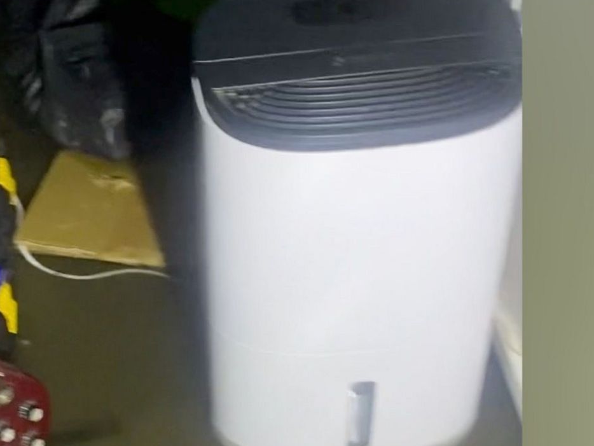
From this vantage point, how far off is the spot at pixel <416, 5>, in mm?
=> I'd say 1133 millimetres.
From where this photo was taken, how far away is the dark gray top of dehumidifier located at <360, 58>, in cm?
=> I'd say 118.5 centimetres.
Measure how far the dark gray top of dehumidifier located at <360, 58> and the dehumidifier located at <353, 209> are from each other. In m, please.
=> 0.159 metres
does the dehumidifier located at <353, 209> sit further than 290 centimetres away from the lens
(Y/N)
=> N.
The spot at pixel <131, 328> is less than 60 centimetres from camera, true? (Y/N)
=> N.
